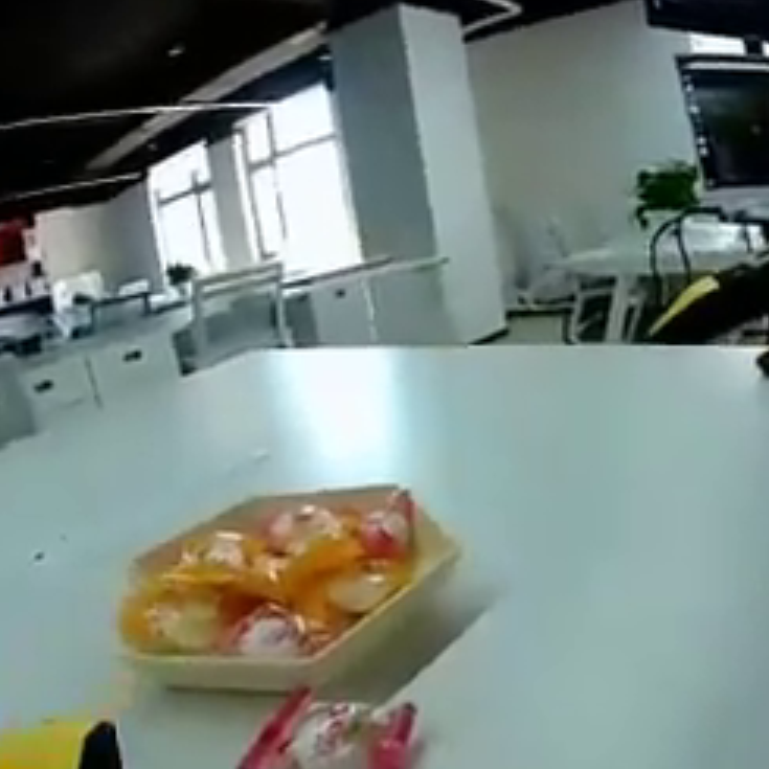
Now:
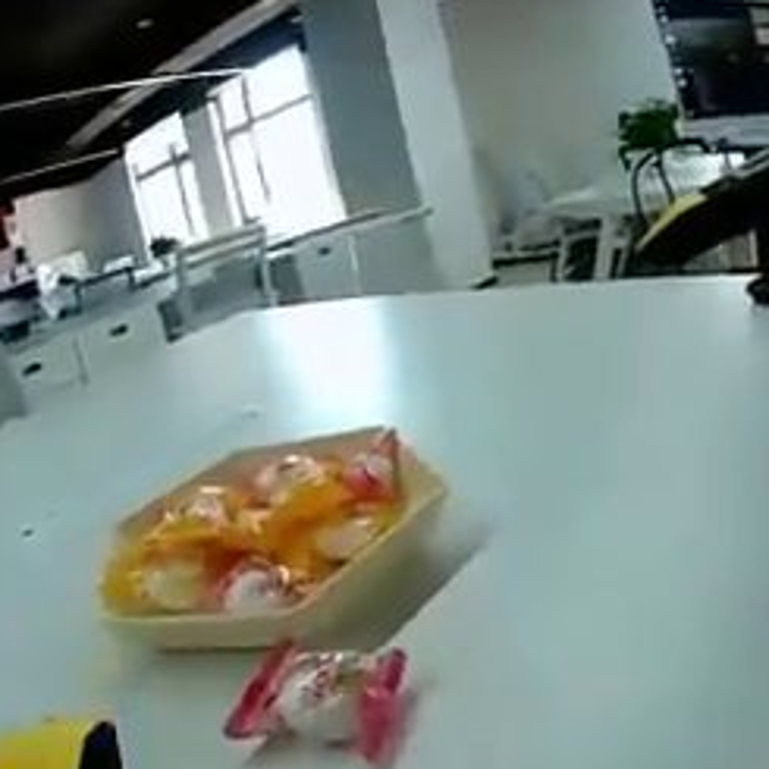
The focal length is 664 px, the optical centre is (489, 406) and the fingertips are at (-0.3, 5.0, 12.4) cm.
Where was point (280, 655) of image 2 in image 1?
[295, 703]
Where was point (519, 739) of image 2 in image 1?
out of view
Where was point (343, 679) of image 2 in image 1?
[356, 730]
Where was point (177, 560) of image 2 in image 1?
[193, 601]
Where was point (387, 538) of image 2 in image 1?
[401, 596]
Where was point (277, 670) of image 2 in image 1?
[292, 717]
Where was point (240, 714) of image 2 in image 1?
[253, 755]
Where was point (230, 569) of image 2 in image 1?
[247, 615]
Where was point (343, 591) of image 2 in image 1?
[357, 645]
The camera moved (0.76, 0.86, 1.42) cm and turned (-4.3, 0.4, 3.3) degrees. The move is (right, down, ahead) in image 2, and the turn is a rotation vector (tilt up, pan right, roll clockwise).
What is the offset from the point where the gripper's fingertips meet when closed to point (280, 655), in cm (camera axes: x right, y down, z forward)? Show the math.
Match in image 1: (295, 703)
Lens distortion: large, but it mostly cancels out here
With the camera's turn undone = (295, 703) rotated by (4.3, -0.4, -3.3) degrees = (311, 656)
Shift in x = 311 - 280 = 31 px
Pixels from centre = 311 - 489 = -178 px
Depth = (focal length · move right - pixels from centre · move ahead) / shift = (664 · 0.76 - (-178) · 1.42) / 31 = (504.64 - (-252.76)) / 31 = 757.4 / 31 = 24.4 cm
Right of the camera ≈ -8.4 cm
Down from the camera ≈ 10.0 cm
Offset = (right, down, depth) - fingertips = (-8.4, 10.0, 24.4) - (-0.3, 5.0, 12.4) = (-8.1, 5.0, 12.0) cm
Would the fingertips close on that exact spot? no
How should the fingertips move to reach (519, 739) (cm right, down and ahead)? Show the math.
Match in image 1: out of view, so can't triangulate
Depth by eye ≈ 21.3 cm
Right of the camera ≈ 1.1 cm
Down from the camera ≈ 11.7 cm
Offset = (right, down, depth) - fingertips = (1.1, 11.7, 21.3) - (-0.3, 5.0, 12.4) = (1.4, 6.7, 8.9) cm
Would the fingertips close on that exact spot? no
